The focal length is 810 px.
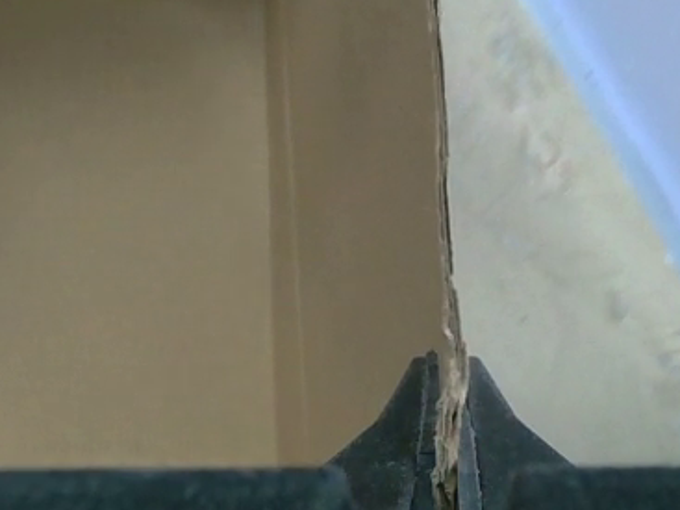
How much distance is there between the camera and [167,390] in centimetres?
37.7

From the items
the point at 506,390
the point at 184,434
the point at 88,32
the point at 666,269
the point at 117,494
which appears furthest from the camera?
the point at 666,269

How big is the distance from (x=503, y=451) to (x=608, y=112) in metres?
0.58

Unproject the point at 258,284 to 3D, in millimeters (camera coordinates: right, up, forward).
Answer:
(-36, -13, 376)

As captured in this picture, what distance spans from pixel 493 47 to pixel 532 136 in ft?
0.24

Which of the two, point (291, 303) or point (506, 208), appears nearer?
point (291, 303)

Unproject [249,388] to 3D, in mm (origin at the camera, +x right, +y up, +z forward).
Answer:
(-40, -60, 382)

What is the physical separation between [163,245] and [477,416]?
0.28 meters

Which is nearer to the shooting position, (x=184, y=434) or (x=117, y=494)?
(x=117, y=494)

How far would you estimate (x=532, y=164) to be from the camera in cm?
58.4

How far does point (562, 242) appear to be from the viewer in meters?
0.58

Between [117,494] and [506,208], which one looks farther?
[506,208]

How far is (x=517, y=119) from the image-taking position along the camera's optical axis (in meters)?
0.59

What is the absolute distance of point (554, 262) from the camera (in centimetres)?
57.3

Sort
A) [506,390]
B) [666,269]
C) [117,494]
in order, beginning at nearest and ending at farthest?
[117,494] → [506,390] → [666,269]

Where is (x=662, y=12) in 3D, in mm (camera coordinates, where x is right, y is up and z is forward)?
(233, 176, 547)

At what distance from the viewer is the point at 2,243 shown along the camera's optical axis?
36.2cm

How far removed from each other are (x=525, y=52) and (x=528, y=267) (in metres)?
0.17

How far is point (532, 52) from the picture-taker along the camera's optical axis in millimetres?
604

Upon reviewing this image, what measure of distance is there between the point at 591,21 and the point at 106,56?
402mm

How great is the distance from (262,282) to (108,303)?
0.215 ft

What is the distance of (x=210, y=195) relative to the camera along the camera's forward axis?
37.0cm

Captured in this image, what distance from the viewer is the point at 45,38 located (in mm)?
355
